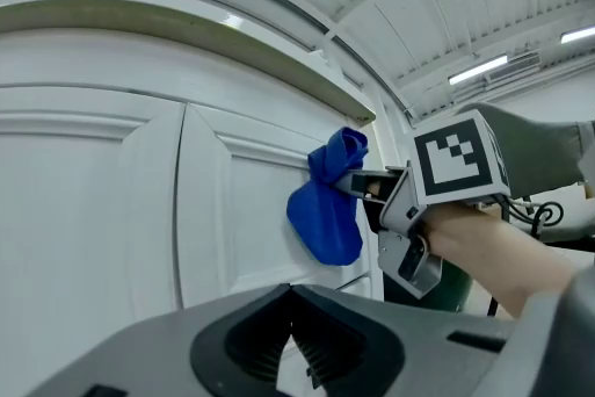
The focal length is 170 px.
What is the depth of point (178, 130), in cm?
13.9
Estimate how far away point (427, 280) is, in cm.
14.5
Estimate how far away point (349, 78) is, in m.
2.14
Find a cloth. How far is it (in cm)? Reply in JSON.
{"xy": [327, 219], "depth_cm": 20.9}
